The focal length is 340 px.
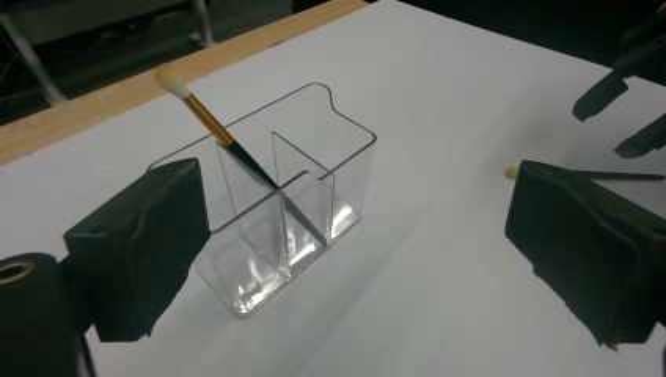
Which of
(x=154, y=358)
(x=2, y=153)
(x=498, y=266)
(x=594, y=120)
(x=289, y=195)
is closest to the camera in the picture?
(x=289, y=195)

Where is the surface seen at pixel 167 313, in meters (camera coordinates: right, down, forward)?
(-0.113, 0.085, 0.231)

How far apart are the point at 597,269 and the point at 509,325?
196 millimetres

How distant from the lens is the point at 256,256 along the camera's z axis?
7.46 inches

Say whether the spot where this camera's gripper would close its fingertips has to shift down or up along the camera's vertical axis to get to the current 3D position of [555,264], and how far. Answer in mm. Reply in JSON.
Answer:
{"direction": "down", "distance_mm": 22}

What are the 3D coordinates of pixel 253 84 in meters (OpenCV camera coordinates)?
(-0.098, -0.130, 0.421)

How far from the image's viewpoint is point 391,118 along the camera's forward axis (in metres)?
0.385

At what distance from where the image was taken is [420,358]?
8.51 inches

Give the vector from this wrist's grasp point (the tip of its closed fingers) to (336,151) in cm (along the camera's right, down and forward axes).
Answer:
(-0.2, -2.3, 14.8)

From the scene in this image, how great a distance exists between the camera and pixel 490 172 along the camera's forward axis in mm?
333

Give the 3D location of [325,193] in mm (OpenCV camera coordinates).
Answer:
(-4, 3, 211)

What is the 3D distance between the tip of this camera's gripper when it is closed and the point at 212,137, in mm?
120

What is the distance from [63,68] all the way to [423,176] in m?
1.998

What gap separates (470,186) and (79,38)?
2.150m

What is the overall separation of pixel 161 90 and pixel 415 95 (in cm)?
32.4

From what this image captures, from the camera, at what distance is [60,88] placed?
1522 mm

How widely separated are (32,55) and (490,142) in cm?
164.3

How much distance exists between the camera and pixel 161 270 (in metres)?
0.075

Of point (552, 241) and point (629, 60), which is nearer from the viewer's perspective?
point (552, 241)

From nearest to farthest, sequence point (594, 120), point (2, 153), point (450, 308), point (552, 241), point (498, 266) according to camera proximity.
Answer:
point (552, 241), point (450, 308), point (498, 266), point (2, 153), point (594, 120)

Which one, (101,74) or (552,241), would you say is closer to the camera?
(552,241)

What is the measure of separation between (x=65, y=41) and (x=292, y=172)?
2.091 m

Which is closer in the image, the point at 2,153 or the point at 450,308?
the point at 450,308

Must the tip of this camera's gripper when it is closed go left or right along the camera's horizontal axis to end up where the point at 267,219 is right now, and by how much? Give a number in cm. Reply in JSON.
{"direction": "left", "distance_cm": 3.8}

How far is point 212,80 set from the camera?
422 mm

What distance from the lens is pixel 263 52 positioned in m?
0.476

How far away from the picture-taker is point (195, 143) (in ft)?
0.640
